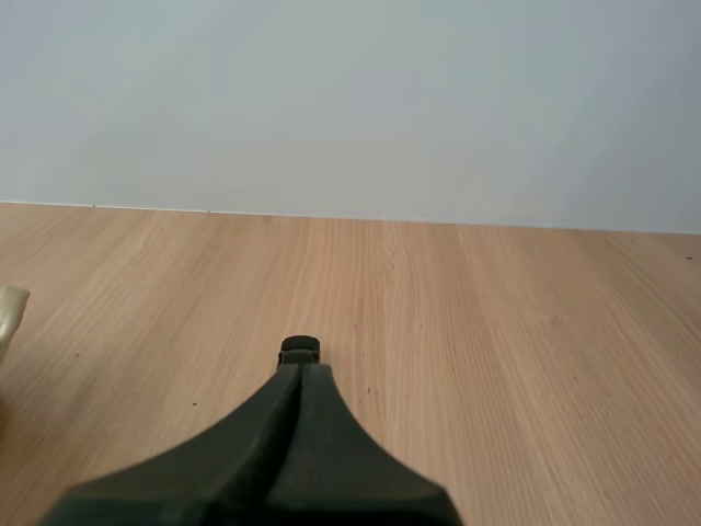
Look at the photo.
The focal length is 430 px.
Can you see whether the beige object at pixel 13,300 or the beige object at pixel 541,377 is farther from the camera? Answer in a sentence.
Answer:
Between the beige object at pixel 13,300 and the beige object at pixel 541,377, the one lying at greater depth is the beige object at pixel 541,377.
